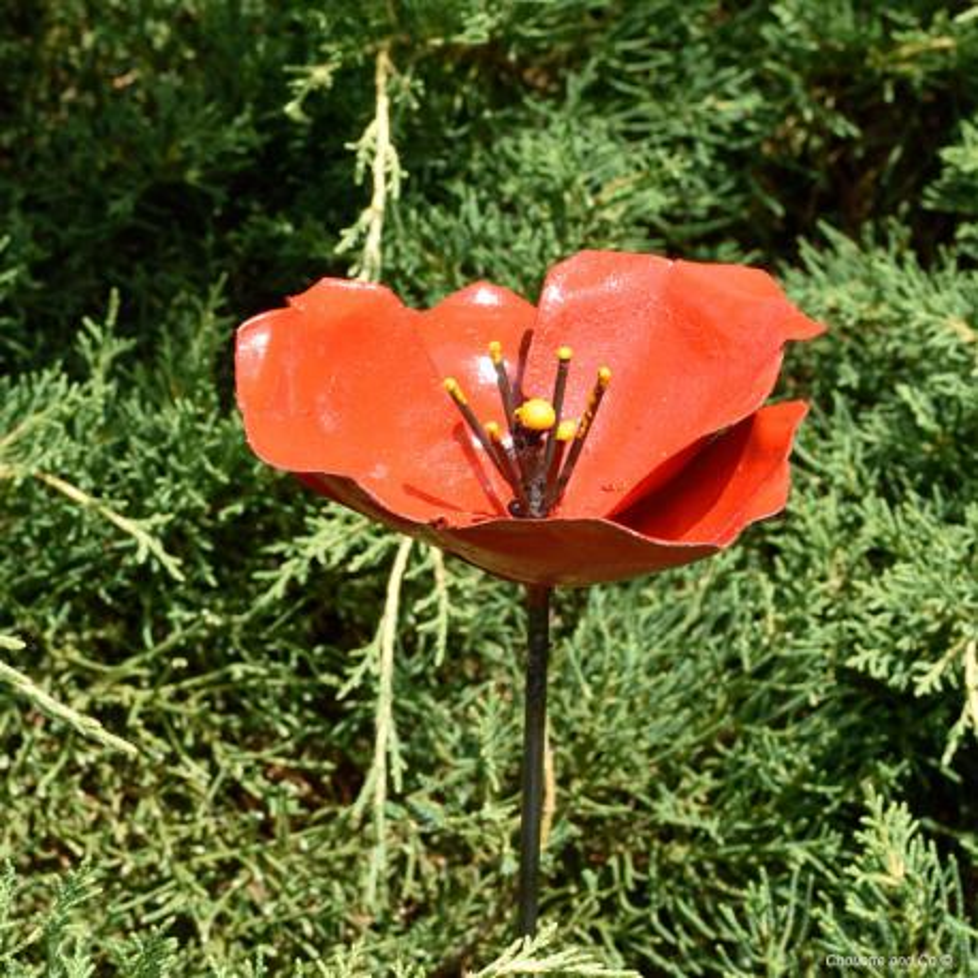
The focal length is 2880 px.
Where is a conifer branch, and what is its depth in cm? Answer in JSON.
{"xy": [385, 722], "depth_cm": 71.0}
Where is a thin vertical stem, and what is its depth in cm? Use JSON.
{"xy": [534, 761], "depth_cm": 62.6}
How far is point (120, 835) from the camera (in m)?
0.764
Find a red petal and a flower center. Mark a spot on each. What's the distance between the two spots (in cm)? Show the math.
Red petal: at (639, 530), depth ≈ 62.5 cm
Flower center: at (532, 434), depth ≈ 63.6 cm
Difference in the image plane ≈ 3.1 cm
Depth difference = 63.6 - 62.5 = 1.1 cm
Distance = sqrt(difference in the image plane^2 + depth difference^2) = sqrt(3.1^2 + 1.1^2) = 3.3 cm
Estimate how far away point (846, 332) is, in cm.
85.1
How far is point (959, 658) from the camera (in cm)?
73.5
